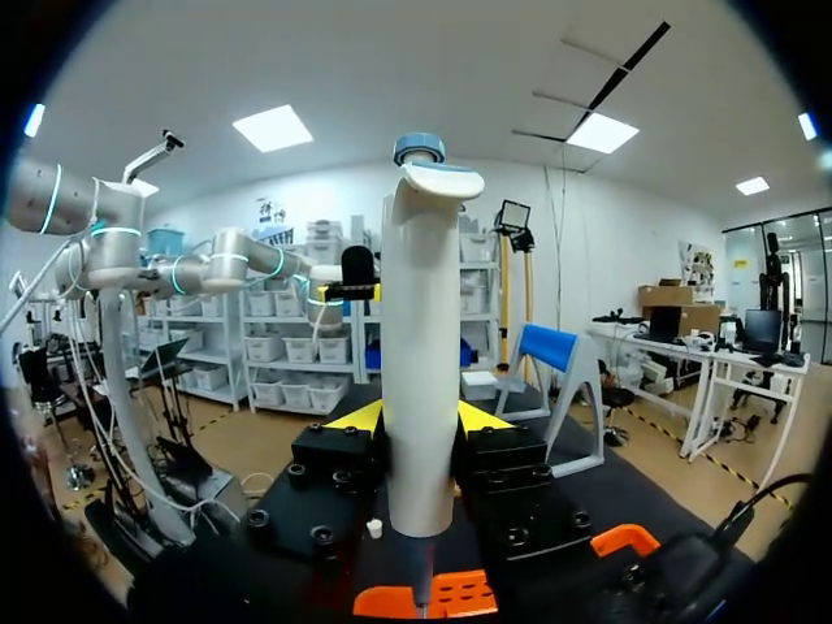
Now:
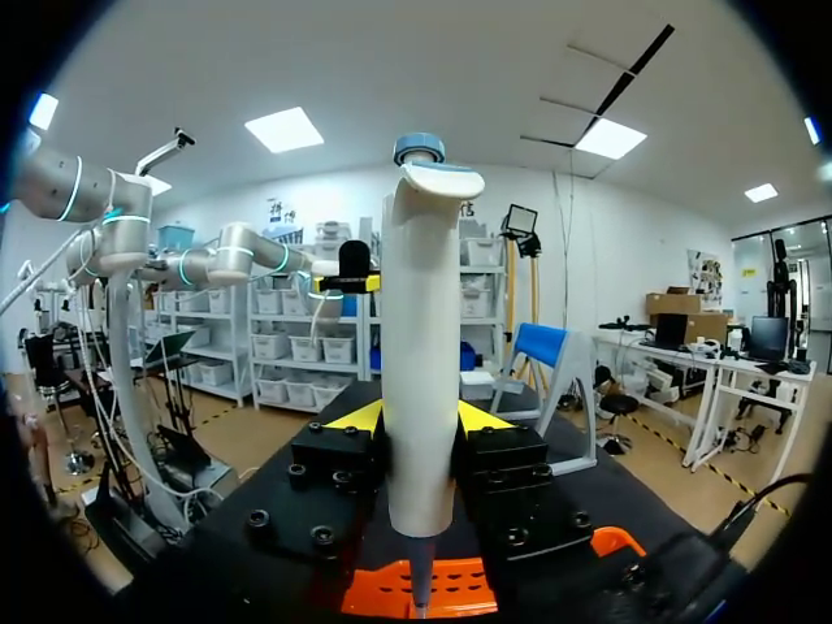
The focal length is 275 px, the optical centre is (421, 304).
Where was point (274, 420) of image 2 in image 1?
[272, 424]
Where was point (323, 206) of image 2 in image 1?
[313, 204]
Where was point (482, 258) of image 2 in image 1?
[476, 254]
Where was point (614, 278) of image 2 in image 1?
[606, 271]
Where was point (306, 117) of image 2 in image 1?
[295, 115]
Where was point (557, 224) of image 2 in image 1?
[549, 218]
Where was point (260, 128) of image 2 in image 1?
[248, 126]
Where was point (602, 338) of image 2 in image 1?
[596, 331]
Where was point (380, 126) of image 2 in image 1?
[370, 123]
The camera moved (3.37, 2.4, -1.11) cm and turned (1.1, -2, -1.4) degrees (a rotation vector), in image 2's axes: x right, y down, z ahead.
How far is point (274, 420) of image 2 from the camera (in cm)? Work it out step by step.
Match in image 1: (272, 424)
Lens distortion: too large to triangulate
Estimated depth ≈ 209.3 cm
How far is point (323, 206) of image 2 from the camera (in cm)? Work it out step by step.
Match in image 1: (313, 204)
Lens distortion: too large to triangulate
Estimated depth ≈ 280.4 cm
